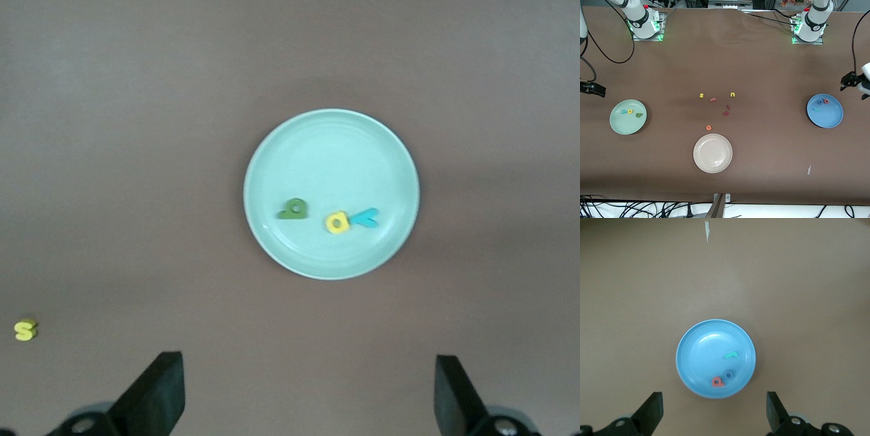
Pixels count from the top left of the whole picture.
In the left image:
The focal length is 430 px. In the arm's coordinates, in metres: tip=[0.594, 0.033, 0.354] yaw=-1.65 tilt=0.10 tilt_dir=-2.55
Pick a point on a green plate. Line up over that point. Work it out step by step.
Green plate: pixel (318, 157)
Going straight down, the gripper lands at: (310, 201)
Offset right in the picture ≈ 0.011 m
Offset up in the picture ≈ 0.051 m
Picture right, in the arm's axes = (cos(yaw), sin(yaw)) = (cos(-1.65), sin(-1.65)) = (-0.079, -0.997)
Picture up, in the arm's axes = (-sin(yaw), cos(yaw)) = (0.997, -0.079)
Move = offset right × picture right + offset up × picture up = 0.011 × (-0.079, -0.997) + 0.051 × (0.997, -0.079) = (0.050, -0.015) m
Goal = tip + move = (0.594, 0.033) + (0.050, -0.015) = (0.644, 0.018) m
Distance to move = √(0.050² + (-0.015)²) = 0.052 m
Already lined up (within 0.02 m)? 0.052 ≥ 0.02, so no
